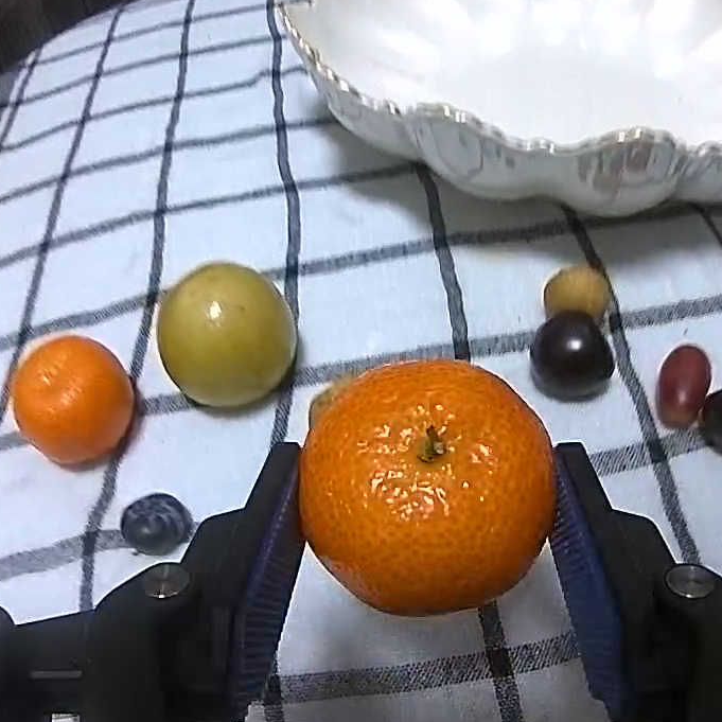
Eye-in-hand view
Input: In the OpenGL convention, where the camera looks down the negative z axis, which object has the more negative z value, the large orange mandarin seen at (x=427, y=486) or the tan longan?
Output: The tan longan.
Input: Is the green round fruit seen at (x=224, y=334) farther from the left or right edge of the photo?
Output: Right.
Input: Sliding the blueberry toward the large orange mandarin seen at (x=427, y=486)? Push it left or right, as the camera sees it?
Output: Right.
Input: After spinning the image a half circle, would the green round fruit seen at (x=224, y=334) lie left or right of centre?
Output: Right.
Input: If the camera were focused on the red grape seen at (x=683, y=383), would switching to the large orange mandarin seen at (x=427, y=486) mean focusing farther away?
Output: No.
